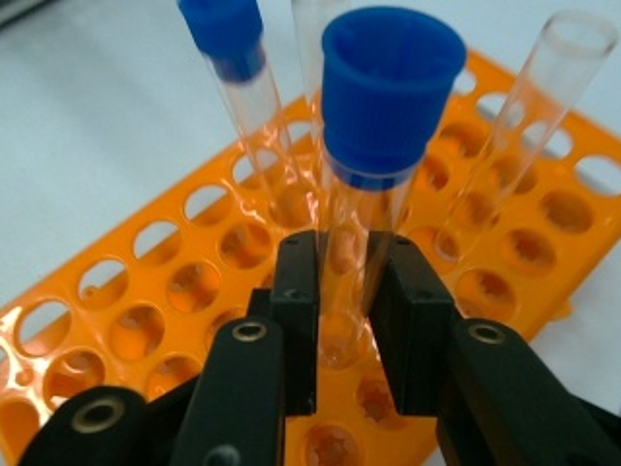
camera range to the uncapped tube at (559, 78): 9 cm.
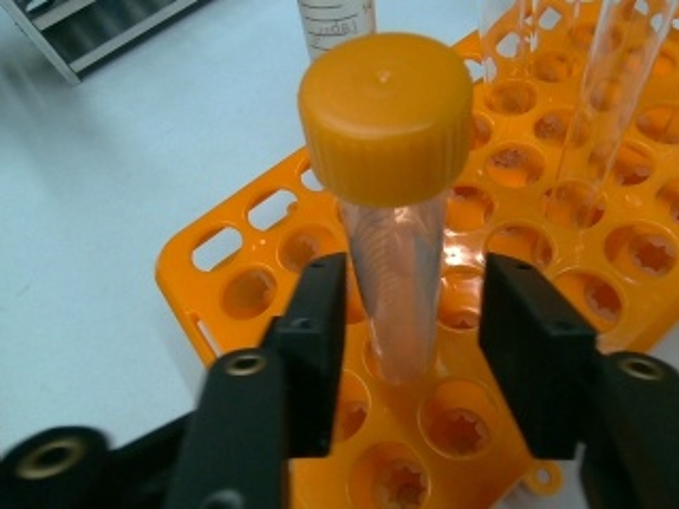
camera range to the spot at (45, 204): 26 cm.
